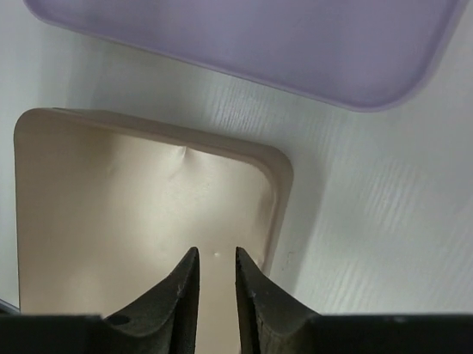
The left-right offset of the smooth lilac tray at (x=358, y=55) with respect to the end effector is 9.0 cm right.
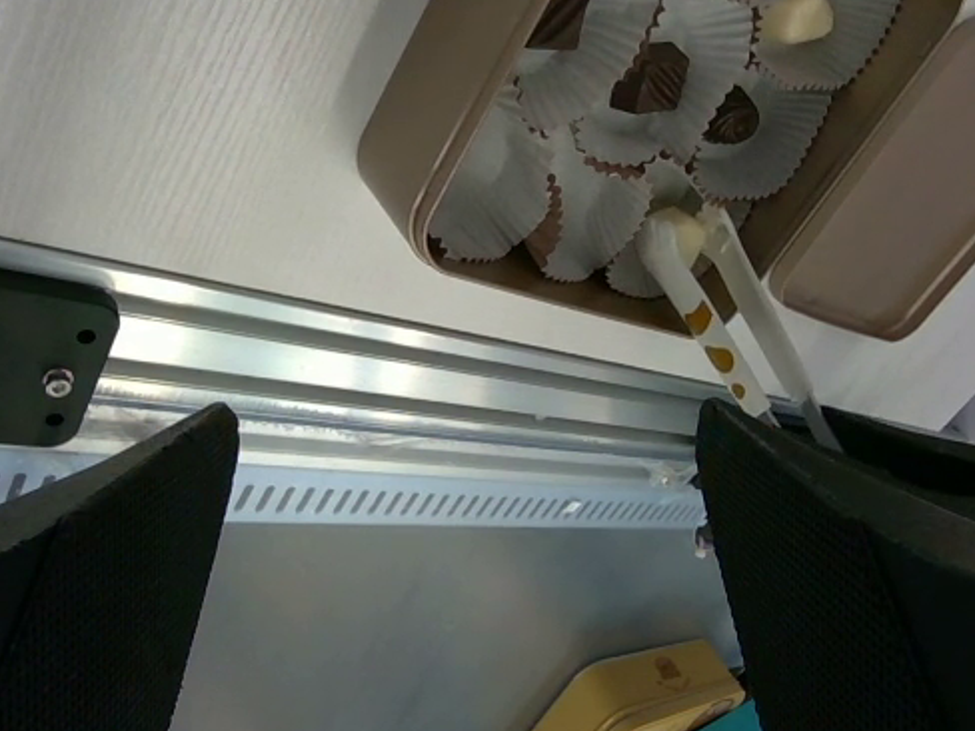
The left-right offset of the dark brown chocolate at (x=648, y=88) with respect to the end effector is 7.6 cm right.
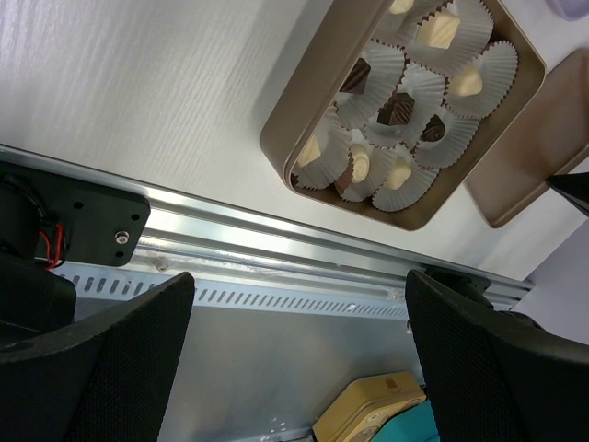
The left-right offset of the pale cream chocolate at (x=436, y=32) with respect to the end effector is 11.0 cm right.
